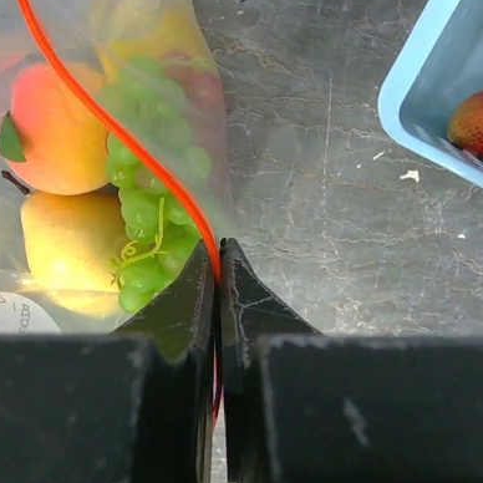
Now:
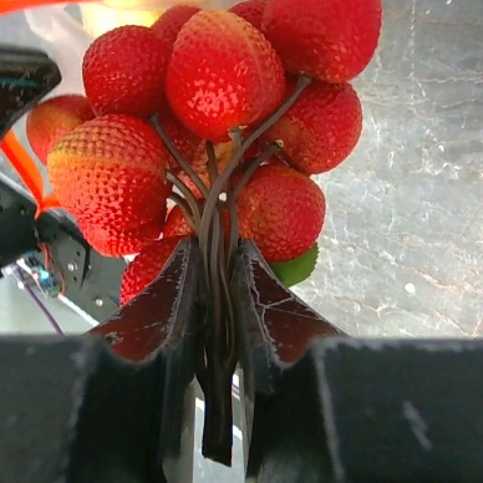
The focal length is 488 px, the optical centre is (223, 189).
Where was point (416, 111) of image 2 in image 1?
[329, 269]
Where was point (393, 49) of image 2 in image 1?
[306, 206]
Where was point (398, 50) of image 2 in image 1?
[311, 208]
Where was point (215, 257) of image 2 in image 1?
moved
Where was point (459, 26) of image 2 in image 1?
[369, 190]
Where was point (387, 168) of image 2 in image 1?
hidden
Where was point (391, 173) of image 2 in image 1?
hidden
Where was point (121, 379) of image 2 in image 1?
on the gripper
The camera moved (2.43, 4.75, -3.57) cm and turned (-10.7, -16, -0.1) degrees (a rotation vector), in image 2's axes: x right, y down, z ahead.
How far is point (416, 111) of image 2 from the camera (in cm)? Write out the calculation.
In image 1: (329, 269)
Lens distortion: small
With the camera's turn undone = (329, 269) rotated by (10.7, 16, 0.1) degrees = (483, 181)
Shift in y = 181 − 111 = 70 px
Pixels from centre = 181 − 189 = -8 px
Depth = (focal length × move down − pixels from centre × move ahead) ÷ shift = (488 × 4.75 − (-8) × (-3.57)) ÷ 70 = (2318 − 28.56) ÷ 70 = 2289.44 ÷ 70 = 32.7 cm
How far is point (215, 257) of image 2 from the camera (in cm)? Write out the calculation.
In image 1: it moved, so can't triangulate
Estimated depth ≈ 13.1 cm
